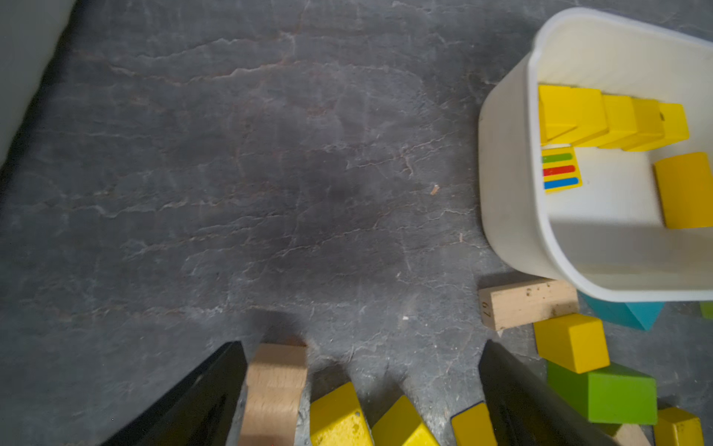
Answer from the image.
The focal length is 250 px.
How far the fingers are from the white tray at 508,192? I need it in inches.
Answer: My estimate: 5.0 inches.
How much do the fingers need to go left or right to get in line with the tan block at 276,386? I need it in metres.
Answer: Roughly 0.042 metres left.
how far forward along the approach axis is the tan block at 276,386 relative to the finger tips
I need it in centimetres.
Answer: Something like 1.4 centimetres.
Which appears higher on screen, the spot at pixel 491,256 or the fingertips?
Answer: The spot at pixel 491,256 is higher in the picture.
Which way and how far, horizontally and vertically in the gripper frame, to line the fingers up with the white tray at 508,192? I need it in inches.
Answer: It's 3.7 inches right and 1.2 inches up.
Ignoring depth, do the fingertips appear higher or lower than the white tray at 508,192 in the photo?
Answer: The fingertips are lower in the photo.
